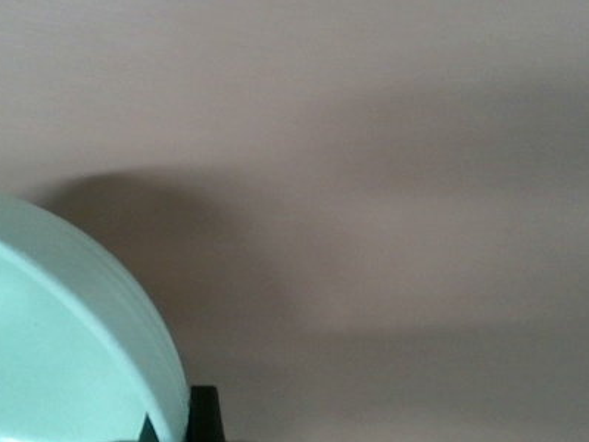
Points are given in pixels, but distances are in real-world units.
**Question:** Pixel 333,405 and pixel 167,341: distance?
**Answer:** Approximately 8.6 cm.

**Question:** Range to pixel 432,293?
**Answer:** Approximately 19.0 cm.

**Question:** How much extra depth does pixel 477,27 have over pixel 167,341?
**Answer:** Approximately 2.5 cm.

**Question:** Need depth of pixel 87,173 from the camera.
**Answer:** Approximately 18.7 cm.

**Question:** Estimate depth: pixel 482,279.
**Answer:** Approximately 18.8 cm.

